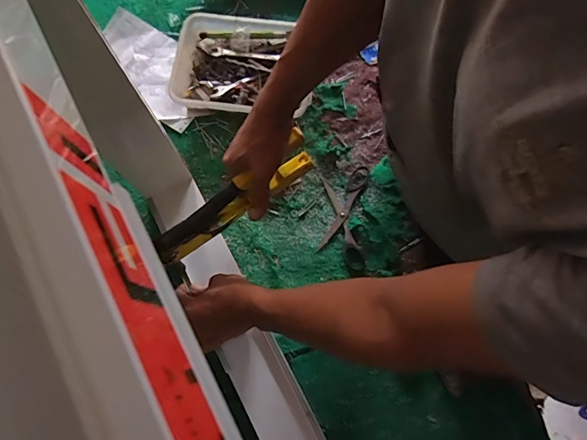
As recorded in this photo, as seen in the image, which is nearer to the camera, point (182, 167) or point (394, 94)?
point (394, 94)

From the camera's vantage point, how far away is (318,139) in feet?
2.401

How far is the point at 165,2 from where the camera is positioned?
2.689 feet

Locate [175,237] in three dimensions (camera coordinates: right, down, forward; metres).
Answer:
(-0.148, 0.023, 0.564)

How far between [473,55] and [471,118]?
0.037m

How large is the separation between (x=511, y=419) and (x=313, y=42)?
54.8 cm

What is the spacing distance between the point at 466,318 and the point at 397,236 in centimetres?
40.6

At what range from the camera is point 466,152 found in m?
0.295

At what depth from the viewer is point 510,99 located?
23.1cm

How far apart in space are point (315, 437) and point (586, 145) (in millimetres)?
504

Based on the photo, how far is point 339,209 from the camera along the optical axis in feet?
2.302

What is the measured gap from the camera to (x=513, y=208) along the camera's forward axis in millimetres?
254

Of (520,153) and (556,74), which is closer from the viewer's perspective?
(556,74)

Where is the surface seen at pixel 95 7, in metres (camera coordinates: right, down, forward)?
(-0.360, -0.385, 0.813)

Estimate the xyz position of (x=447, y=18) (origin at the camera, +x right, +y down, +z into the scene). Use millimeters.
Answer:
(95, -125, 277)

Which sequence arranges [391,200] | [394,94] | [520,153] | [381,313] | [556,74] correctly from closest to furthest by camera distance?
[556,74] < [520,153] < [381,313] < [394,94] < [391,200]

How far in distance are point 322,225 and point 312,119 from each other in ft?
0.594

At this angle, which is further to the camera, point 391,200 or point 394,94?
point 391,200

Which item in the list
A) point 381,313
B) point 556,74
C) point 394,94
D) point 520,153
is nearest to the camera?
point 556,74

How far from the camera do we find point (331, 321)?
0.420 meters

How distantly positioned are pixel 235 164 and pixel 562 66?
396 millimetres

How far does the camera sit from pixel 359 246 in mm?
687

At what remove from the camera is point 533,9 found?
0.676 ft
